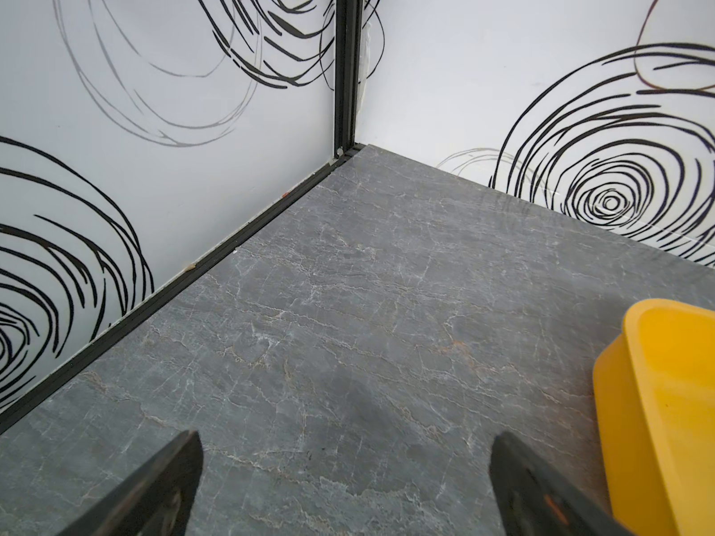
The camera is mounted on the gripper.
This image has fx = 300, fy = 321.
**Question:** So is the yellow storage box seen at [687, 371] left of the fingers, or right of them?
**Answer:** right

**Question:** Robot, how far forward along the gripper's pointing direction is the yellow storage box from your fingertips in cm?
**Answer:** 13.1

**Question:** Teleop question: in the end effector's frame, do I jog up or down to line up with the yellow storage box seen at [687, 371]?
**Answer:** down

